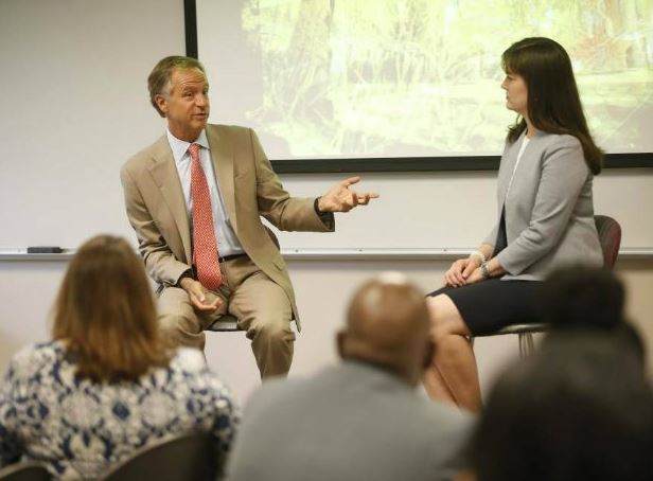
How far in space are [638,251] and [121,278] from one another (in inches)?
179

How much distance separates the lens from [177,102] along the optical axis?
6.60 metres

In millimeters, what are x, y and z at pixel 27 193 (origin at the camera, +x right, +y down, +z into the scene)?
(-1437, -226, 8790)

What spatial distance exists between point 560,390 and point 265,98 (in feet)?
20.6

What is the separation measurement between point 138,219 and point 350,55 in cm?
179

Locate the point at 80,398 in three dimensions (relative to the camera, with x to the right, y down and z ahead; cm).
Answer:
(-48, 31, 357)

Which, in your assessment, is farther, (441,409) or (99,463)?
(99,463)

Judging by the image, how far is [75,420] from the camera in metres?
3.57

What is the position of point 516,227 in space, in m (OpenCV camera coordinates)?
(0.65, -0.05, 6.26)

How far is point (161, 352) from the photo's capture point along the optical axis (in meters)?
3.65

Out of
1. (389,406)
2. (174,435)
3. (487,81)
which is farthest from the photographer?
(487,81)

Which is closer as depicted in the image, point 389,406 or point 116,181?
point 389,406

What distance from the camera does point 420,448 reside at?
9.01 feet

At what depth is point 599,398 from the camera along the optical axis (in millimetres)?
2088

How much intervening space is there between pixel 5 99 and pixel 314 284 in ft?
5.76

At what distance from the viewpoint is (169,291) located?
643 cm

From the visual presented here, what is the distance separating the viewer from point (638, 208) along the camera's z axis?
788 centimetres

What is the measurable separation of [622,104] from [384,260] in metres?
1.28

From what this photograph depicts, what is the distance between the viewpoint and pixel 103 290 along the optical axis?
11.9 feet

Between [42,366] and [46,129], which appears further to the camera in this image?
[46,129]

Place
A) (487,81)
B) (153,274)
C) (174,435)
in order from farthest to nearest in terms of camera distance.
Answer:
(487,81)
(153,274)
(174,435)

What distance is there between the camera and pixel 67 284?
369 cm

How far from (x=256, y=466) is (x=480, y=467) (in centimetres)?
68
